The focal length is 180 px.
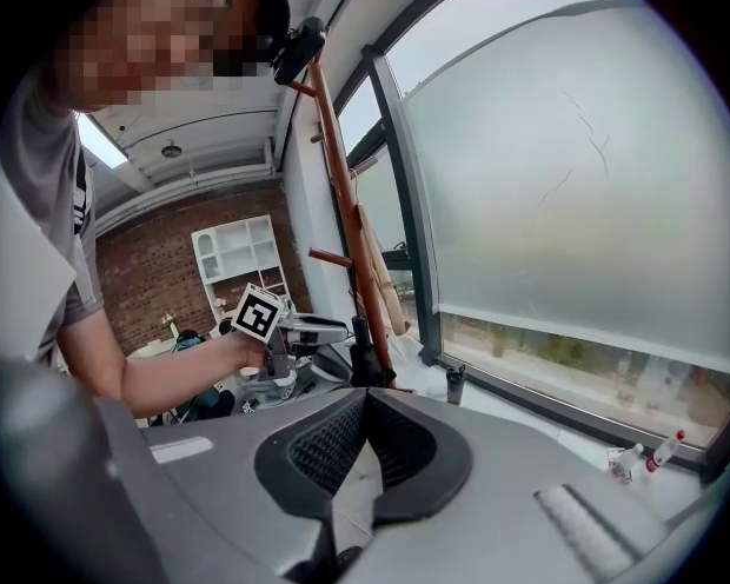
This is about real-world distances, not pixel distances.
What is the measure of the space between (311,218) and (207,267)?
1.52m

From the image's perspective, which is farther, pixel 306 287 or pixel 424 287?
pixel 306 287

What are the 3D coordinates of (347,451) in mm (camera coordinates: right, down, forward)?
(-10, 88, 78)

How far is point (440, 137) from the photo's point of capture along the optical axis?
2.225 feet

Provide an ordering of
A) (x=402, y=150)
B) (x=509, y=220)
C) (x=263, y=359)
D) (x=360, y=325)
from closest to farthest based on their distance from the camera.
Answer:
(x=263, y=359) → (x=360, y=325) → (x=509, y=220) → (x=402, y=150)

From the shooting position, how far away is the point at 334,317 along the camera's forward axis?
71.53 inches

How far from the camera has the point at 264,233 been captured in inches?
83.45

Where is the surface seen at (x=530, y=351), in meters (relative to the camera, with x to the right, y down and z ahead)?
(0.821, 0.291, 0.660)

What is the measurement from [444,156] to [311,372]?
187.7 centimetres

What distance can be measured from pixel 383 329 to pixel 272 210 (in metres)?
2.70

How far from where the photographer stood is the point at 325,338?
30.4 centimetres

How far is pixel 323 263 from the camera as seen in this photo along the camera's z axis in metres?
1.68

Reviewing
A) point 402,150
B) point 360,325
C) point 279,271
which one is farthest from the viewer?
point 279,271

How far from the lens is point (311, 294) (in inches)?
98.67

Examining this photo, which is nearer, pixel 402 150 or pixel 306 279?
pixel 402 150

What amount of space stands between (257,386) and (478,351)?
179.5cm

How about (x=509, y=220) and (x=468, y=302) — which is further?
(x=468, y=302)

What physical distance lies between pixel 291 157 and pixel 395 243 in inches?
62.15

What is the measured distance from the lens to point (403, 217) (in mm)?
911

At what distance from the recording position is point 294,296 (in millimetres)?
2586

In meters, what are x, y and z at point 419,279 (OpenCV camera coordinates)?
(0.299, -0.068, 0.944)

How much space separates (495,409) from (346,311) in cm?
151.9

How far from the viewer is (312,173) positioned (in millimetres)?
1502
